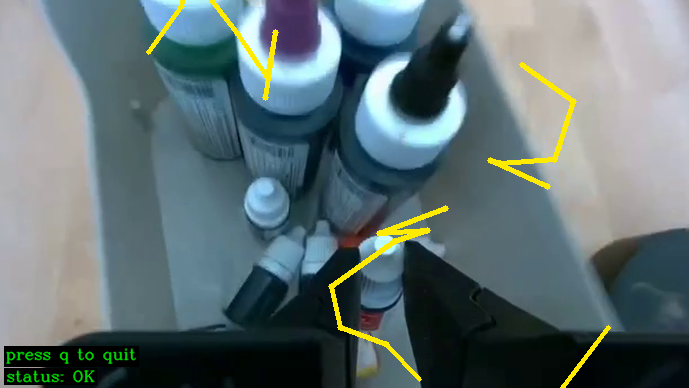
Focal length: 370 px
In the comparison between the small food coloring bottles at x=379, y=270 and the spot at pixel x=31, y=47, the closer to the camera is the small food coloring bottles at x=379, y=270.
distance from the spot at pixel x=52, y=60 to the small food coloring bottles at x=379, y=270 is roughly 20 cm
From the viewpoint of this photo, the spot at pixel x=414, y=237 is 19 cm away.
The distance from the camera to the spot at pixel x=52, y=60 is 19 cm.
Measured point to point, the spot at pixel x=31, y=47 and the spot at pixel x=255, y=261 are 16 cm apart.
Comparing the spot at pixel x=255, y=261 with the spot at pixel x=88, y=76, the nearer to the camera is the spot at pixel x=88, y=76.
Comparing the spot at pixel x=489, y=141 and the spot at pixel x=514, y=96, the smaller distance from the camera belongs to the spot at pixel x=489, y=141.
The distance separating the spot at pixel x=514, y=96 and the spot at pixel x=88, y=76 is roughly 22 cm.
